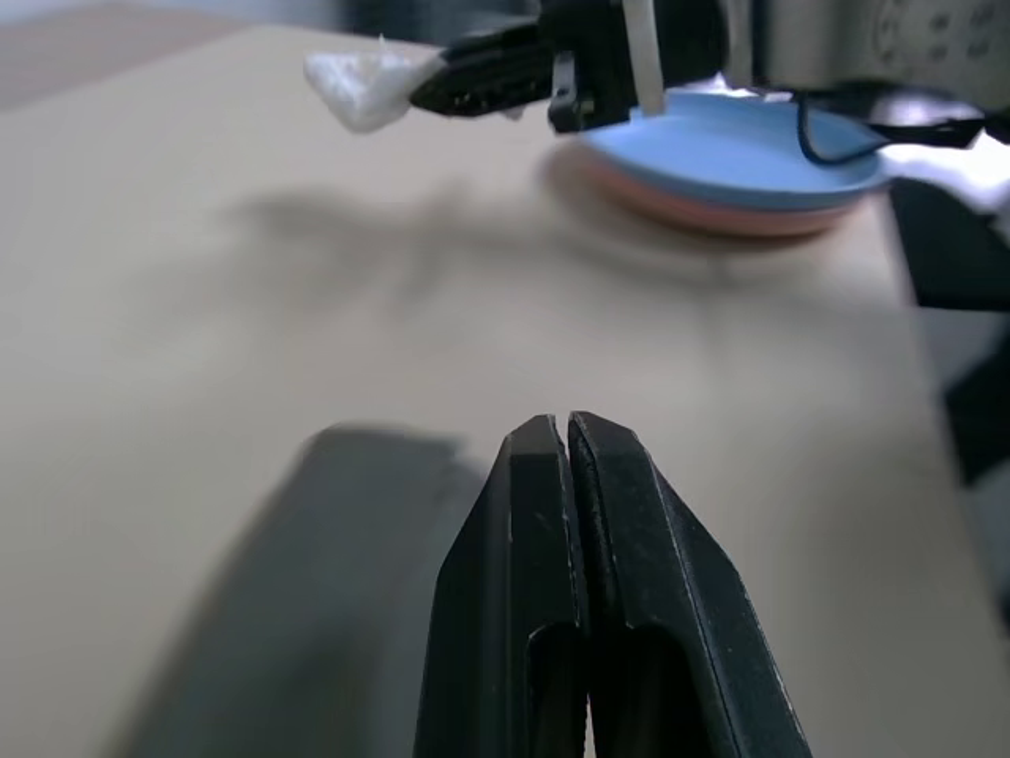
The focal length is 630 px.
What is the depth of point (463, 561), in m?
0.067
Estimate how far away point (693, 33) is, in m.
0.250
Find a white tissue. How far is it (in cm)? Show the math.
Position in the image: (366, 87)
Opposite edges: (373, 53), (378, 129)
Apparent size = sqrt((378 - 373)**2 + (129 - 53)**2) = 76 px
True size ~ 3.5 cm
Depth = focal length * true size / apparent size = 630 * 3.5 / 76 = 29.0 cm
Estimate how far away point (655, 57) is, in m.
0.242
